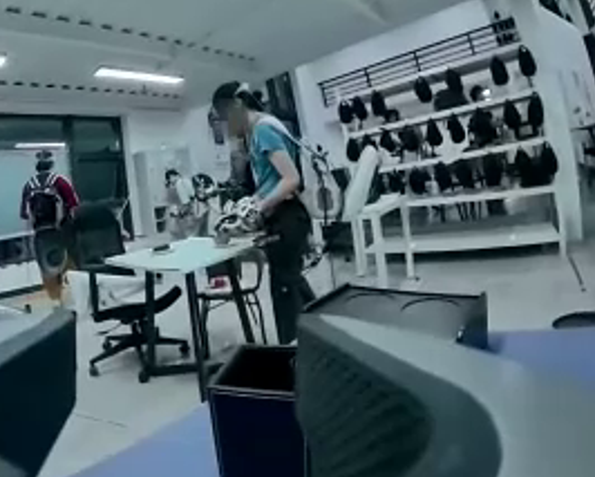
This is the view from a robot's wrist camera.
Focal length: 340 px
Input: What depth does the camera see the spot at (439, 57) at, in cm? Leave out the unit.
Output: 745.3
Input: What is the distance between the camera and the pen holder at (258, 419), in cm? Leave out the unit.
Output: 27.9
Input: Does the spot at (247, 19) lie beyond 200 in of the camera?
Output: No
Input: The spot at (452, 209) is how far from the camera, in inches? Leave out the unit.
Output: 160.4
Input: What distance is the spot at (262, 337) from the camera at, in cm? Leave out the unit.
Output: 231.4
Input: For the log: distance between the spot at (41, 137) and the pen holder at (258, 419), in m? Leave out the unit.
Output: 4.607
